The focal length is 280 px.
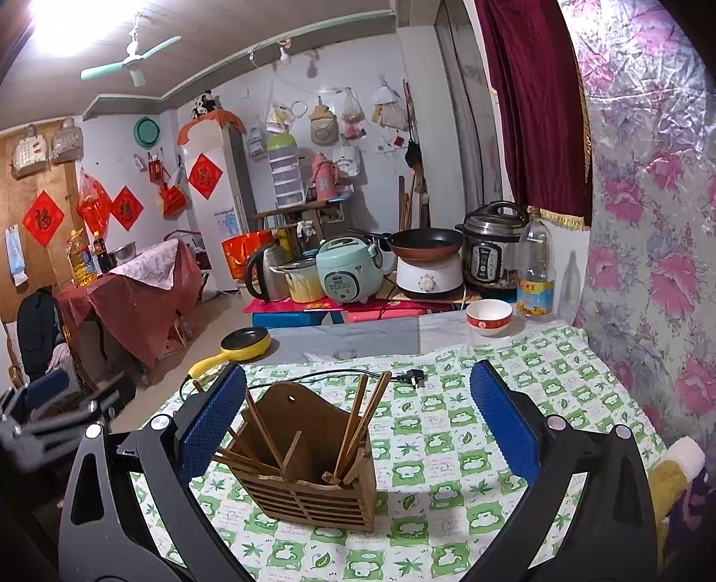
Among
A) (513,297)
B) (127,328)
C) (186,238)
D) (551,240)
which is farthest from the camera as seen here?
(186,238)

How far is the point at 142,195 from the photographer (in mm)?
2033

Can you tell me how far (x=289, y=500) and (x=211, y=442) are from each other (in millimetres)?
232

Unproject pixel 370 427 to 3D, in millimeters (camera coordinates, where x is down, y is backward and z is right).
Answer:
(231, -408, 19)

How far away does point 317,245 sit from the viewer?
2062mm

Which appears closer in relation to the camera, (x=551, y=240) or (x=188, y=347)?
(x=551, y=240)

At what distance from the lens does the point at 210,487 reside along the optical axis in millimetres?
288

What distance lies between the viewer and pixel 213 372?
24.94 inches

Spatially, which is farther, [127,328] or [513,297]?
[127,328]

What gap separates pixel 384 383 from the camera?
0.734 feet

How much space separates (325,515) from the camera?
22.4 cm

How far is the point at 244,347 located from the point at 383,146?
2033 millimetres

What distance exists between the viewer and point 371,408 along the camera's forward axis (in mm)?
229

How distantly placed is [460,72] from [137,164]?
3080 mm

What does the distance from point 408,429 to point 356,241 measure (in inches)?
25.23

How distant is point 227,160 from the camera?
2026 millimetres

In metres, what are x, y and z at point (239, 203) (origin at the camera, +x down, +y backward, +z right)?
(-0.743, -2.231, -1.070)
